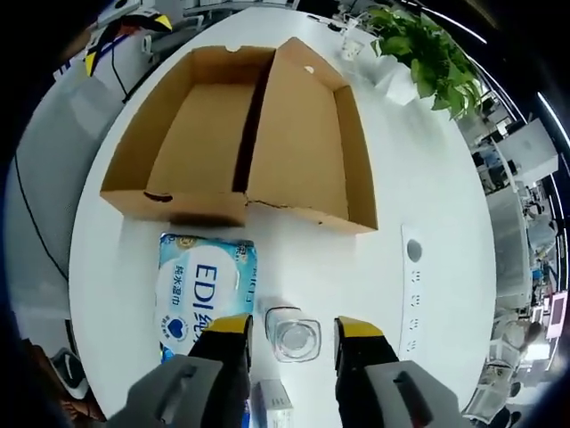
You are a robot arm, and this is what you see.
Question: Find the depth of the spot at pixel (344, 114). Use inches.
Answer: roughly 10.9 inches

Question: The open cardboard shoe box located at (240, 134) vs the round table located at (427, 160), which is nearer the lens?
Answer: the open cardboard shoe box

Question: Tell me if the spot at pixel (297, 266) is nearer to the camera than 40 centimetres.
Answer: yes

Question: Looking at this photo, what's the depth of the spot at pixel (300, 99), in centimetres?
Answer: roughly 21.3 centimetres

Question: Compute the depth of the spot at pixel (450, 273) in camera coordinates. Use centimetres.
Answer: roughly 29.9 centimetres

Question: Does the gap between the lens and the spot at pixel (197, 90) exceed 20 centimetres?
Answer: yes

